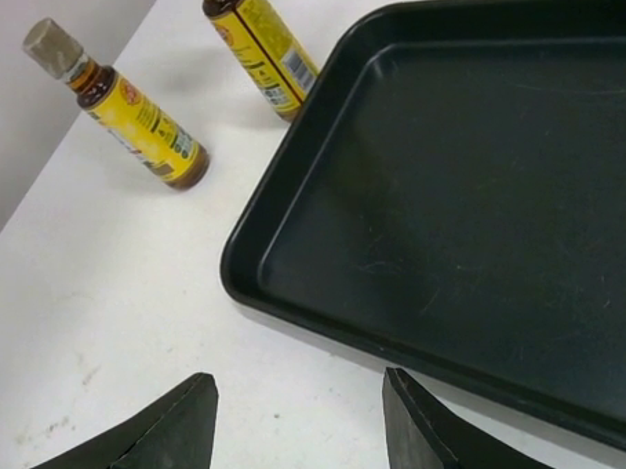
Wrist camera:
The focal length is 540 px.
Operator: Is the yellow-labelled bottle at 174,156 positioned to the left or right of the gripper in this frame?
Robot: left
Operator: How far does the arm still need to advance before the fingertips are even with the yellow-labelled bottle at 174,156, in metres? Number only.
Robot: 0.29
